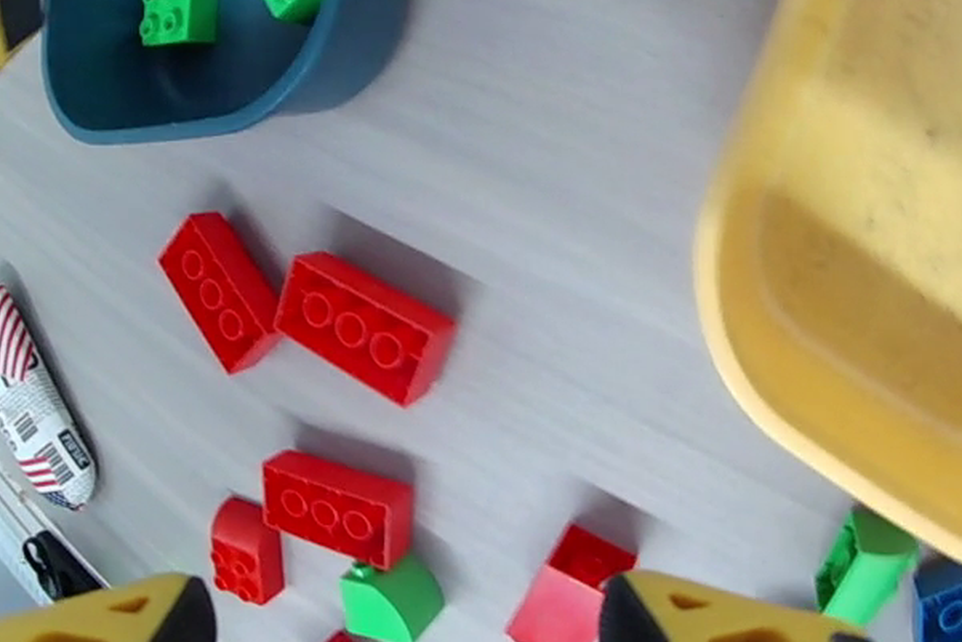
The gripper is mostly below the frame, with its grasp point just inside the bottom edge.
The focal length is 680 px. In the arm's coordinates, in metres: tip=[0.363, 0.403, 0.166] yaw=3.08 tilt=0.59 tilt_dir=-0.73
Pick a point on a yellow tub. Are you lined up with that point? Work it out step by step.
Yellow tub: at (807, 312)
Where the gripper would land: (630, 373)
Offset right in the picture ≈ 0.061 m
Offset up in the picture ≈ 0.025 m
Picture right, in the arm's axes = (cos(yaw), sin(yaw)) = (cos(3.08), sin(3.08)) = (-0.998, 0.062)
Picture up, in the arm's axes = (-sin(yaw), cos(yaw)) = (-0.062, -0.998)
Move = offset right · picture right + offset up · picture up = 0.061 · (-0.998, 0.062) + 0.025 · (-0.062, -0.998) = (-0.062, -0.021) m
Goal = tip + move = (0.363, 0.403) + (-0.062, -0.021) = (0.301, 0.382) m
Distance to move = √((-0.062)² + (-0.021)²) = 0.065 m
Lined up (within 0.02 m)? 0.065 ≥ 0.02, so no
